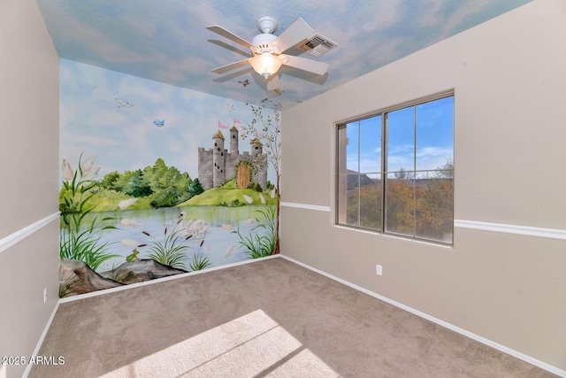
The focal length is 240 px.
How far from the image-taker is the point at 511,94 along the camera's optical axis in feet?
6.15

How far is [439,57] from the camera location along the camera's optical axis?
228cm

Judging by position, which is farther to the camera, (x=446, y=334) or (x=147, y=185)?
(x=147, y=185)

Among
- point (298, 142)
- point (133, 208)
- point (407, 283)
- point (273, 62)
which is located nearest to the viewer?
point (273, 62)

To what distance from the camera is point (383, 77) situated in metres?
2.76

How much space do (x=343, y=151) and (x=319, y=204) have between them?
2.82ft

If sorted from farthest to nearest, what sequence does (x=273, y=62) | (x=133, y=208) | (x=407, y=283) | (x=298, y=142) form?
1. (x=298, y=142)
2. (x=133, y=208)
3. (x=407, y=283)
4. (x=273, y=62)

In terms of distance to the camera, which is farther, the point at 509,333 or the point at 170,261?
the point at 170,261

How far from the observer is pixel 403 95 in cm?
258

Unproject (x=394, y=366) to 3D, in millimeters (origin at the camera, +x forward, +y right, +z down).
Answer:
(1774, 831, 1313)

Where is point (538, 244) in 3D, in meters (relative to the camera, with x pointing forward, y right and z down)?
(1.77, 1.89, 0.41)

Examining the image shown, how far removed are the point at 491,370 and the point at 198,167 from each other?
372 cm

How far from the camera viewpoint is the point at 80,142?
278cm

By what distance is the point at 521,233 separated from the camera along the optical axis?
1834 millimetres

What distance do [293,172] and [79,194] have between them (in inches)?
116

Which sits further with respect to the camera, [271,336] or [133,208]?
[133,208]

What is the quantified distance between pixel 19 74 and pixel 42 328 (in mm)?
2008

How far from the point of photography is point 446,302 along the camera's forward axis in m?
2.24

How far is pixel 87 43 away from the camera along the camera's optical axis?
7.77 ft

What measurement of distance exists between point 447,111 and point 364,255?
180 cm

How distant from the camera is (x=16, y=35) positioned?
5.03ft

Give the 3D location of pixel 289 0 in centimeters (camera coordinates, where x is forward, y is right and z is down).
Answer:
(175, 5, -138)

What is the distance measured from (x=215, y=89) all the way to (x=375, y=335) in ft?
11.6
